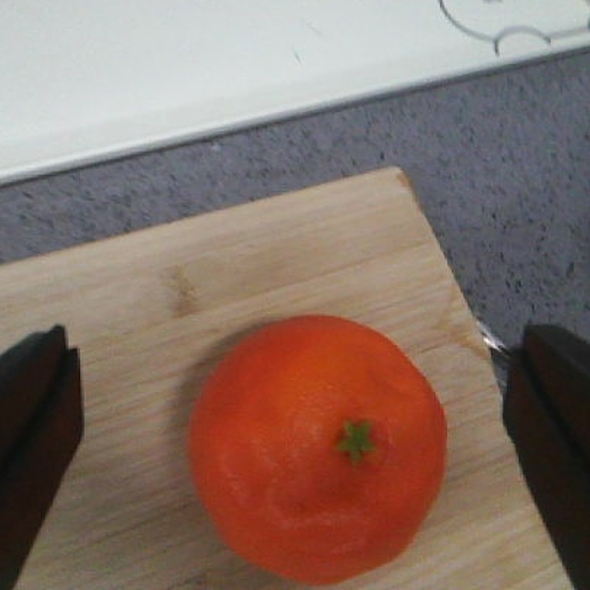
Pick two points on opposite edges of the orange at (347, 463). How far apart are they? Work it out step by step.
Physical size: about 6.7 cm
Endpoints: (201, 390), (431, 505)
Size in pixels = sqrt((431 - 201)^2 + (505 - 390)^2) = 257 px
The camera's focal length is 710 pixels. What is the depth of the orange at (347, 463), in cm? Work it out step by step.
Distance from the camera = focal length * physical size / size in pixels = 710 * 6.7 / 257 = 18.5 cm
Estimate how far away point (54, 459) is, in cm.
10.3
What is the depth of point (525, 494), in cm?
23.6
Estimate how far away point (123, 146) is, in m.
0.265
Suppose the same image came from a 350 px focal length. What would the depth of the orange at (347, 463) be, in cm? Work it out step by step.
Distance from the camera = focal length * physical size / size in pixels = 350 * 6.7 / 257 = 9.1 cm
